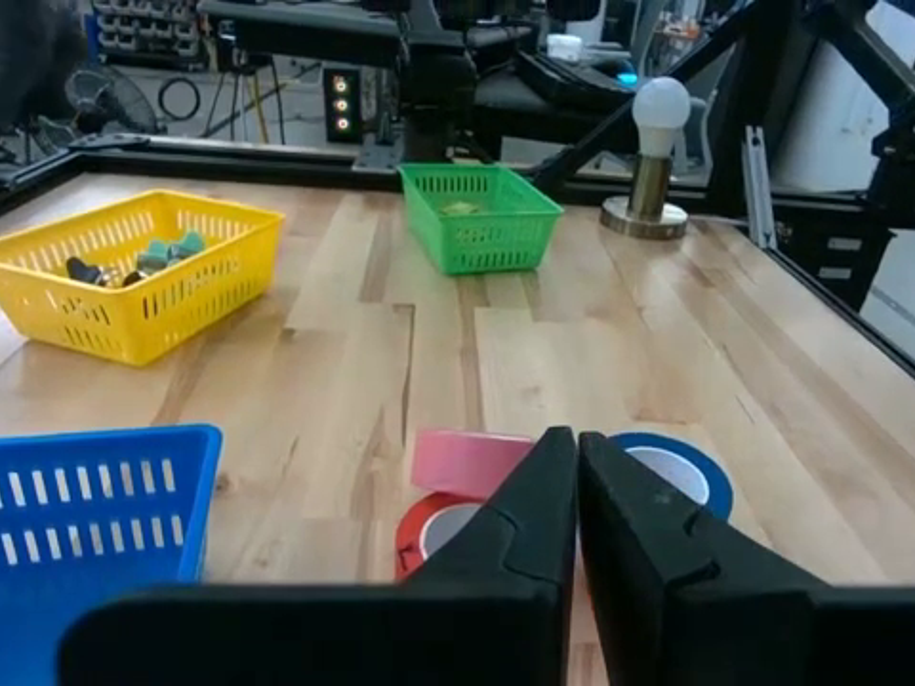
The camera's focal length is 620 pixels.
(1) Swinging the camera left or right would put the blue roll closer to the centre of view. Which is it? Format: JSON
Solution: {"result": "right"}
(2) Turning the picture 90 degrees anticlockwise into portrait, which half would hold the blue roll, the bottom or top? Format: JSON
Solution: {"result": "top"}
